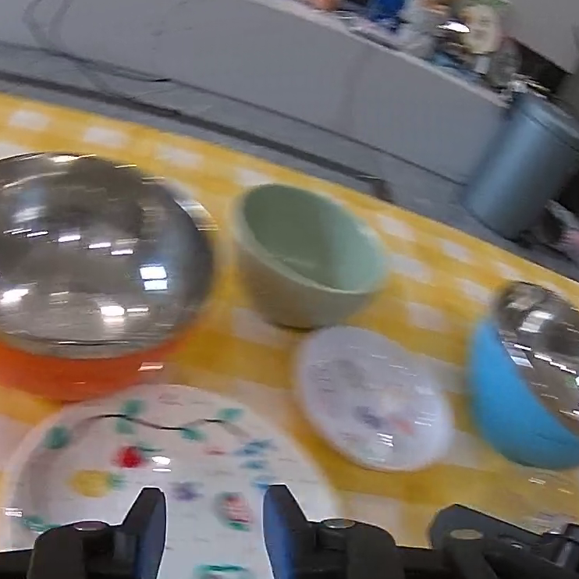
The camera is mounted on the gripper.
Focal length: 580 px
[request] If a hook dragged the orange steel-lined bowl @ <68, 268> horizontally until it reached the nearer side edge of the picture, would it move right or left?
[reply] left
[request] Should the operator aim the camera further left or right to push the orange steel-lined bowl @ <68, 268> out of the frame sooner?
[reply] right
